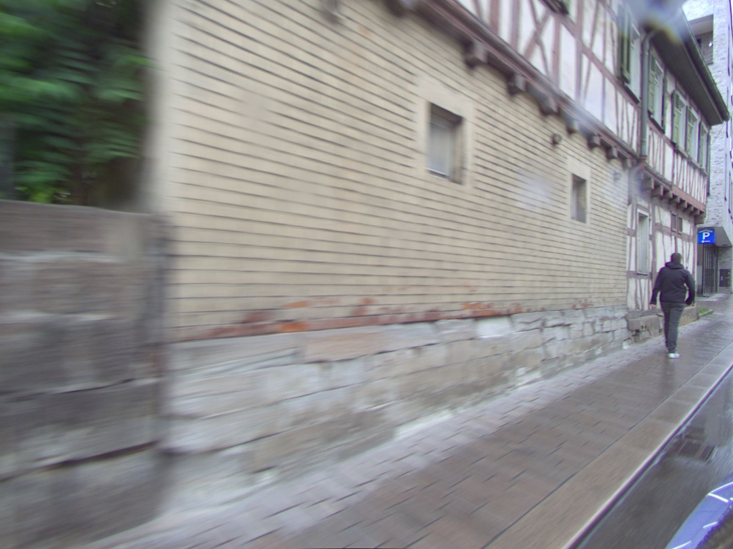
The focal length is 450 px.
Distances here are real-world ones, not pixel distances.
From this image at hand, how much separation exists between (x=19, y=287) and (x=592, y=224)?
7402 mm

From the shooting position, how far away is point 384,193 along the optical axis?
3.72m

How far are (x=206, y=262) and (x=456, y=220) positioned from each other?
265 centimetres

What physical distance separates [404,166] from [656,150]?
8.43 meters

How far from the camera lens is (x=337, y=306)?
3.34 metres

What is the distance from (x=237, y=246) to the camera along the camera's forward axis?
8.99 feet

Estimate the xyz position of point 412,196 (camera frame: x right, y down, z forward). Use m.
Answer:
(0.40, -0.66, 3.97)

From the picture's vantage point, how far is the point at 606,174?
7.74 metres

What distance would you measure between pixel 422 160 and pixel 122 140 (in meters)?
2.39

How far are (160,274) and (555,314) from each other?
17.1 ft

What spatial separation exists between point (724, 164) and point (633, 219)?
61.9 feet

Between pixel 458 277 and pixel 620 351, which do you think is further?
pixel 620 351

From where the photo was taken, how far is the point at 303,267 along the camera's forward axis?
10.2ft

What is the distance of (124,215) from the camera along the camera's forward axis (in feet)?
7.58

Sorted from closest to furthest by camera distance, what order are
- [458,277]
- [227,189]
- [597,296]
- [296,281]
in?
[227,189], [296,281], [458,277], [597,296]

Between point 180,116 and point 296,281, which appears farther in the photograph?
point 296,281

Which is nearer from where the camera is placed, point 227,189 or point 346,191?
point 227,189

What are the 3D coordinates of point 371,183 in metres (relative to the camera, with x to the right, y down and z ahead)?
(0.04, -0.70, 3.59)

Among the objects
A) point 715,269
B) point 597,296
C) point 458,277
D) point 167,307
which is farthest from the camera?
point 715,269

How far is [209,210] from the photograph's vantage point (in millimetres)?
2622

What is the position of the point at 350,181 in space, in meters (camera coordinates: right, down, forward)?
(-0.13, -0.67, 3.42)

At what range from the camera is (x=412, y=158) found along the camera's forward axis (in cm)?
397

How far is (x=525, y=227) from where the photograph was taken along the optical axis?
5.58 m
